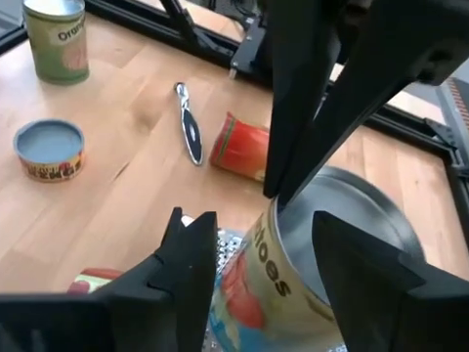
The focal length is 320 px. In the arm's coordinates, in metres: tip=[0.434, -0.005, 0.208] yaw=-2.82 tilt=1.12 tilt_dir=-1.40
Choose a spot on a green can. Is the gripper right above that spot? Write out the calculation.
Green can: pixel (54, 16)
Where the gripper would land: (250, 256)
Offset right in the picture ~ -0.197 m
Offset up in the picture ~ 0.313 m
Picture right, in the arm's axes = (cos(yaw), sin(yaw)) = (cos(-2.82), sin(-2.82)) = (-0.949, -0.316)
Picture up, in the arm's axes = (-sin(yaw), cos(yaw)) = (0.316, -0.949)
Move = offset right * picture right + offset up * picture up = -0.197 * (-0.949, -0.316) + 0.313 * (0.316, -0.949) = (0.286, -0.235) m
Goal = tip + move = (0.434, -0.005) + (0.286, -0.235) = (0.720, -0.240) m
Length of the move = sqrt(0.286**2 + (-0.235)**2) = 0.370 m
Lined up (within 0.02 m)? 0.370 >= 0.02, so no
